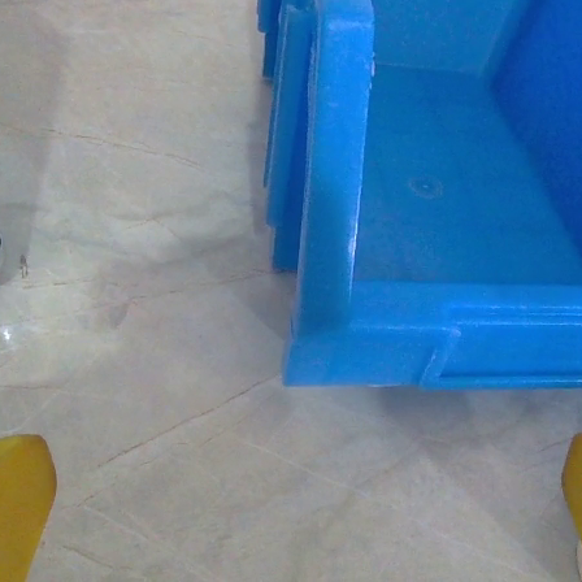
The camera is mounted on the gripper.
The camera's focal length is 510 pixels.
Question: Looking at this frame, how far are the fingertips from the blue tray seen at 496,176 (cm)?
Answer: 20.5 centimetres away.

